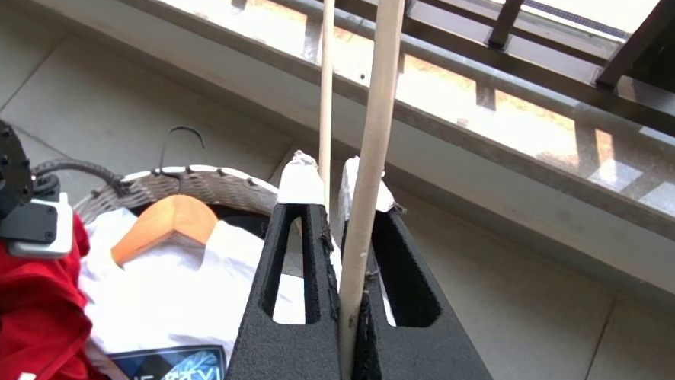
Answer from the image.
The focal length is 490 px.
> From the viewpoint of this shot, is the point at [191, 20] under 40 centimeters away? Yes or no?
No
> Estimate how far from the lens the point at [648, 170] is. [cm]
Roughly 58.5 centimeters
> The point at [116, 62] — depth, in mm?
Roughly 999 millimeters
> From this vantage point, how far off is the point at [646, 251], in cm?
Roughly 66.6 centimeters
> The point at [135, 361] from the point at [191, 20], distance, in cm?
Roughly 48.6 centimeters
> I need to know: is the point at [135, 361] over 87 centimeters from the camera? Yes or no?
No
